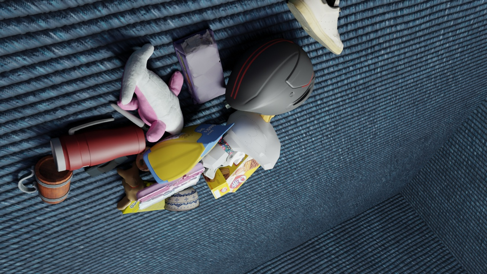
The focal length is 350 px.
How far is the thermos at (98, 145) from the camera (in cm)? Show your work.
Edge pixels: (53, 156), (144, 136)
Real size parallel to the image plane ≈ 22.4 cm
Size in pixels = sqrt((144 - 53)^2 + (156 - 136)^2) = 93 px
Distance from the camera = focal length * real size / size in pixels = 350 * 22.4 / 93 = 84.3 cm
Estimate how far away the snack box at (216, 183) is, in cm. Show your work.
Edge pixels: (204, 174), (217, 198)
Real size parallel to the image plane ≈ 9.4 cm
Size in pixels = sqrt((217 - 204)^2 + (198 - 174)^2) = 27 px
Distance from the camera = focal length * real size / size in pixels = 350 * 9.4 / 27 = 121.9 cm
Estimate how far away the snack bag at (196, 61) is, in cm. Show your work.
Edge pixels: (191, 34), (213, 98)
Real size parallel to the image plane ≈ 16.1 cm
Size in pixels = sqrt((213 - 191)^2 + (98 - 34)^2) = 68 px
Distance from the camera = focal length * real size / size in pixels = 350 * 16.1 / 68 = 82.9 cm
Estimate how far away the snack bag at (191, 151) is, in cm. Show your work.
Edge pixels: (150, 173), (233, 123)
Real size parallel to the image plane ≈ 25.1 cm
Size in pixels = sqrt((233 - 150)^2 + (173 - 123)^2) = 97 px
Distance from the camera = focal length * real size / size in pixels = 350 * 25.1 / 97 = 90.6 cm
